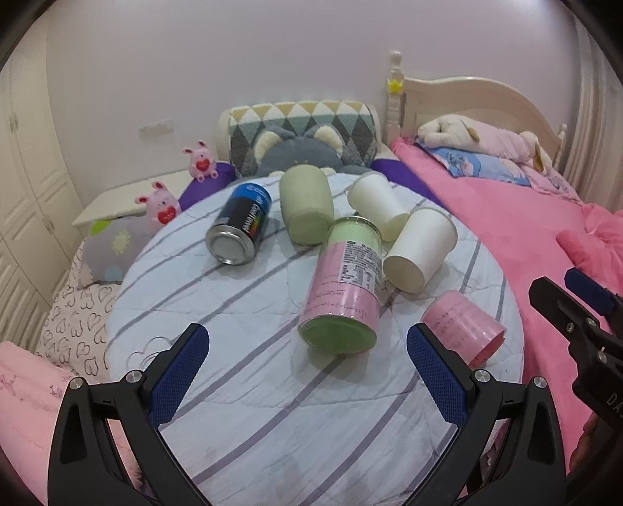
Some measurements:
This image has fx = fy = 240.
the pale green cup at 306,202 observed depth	292 mm
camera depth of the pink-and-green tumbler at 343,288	183 mm
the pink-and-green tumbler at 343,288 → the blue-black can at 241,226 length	144 mm
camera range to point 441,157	885 mm
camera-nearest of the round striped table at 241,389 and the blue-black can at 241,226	The round striped table
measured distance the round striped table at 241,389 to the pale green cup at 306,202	220 mm
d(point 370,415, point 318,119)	1059 mm
